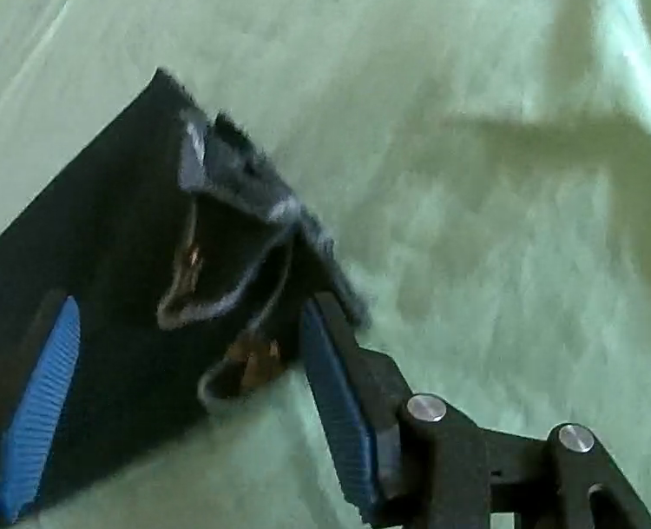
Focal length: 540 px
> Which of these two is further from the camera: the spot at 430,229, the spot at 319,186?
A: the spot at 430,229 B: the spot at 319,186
B
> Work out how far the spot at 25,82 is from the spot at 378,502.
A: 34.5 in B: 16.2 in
B
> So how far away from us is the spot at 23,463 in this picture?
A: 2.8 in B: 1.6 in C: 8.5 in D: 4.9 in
A
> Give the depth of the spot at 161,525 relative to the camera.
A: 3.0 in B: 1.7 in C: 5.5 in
C
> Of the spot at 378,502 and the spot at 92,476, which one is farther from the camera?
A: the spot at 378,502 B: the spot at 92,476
B
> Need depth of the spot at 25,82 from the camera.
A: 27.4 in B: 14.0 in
B
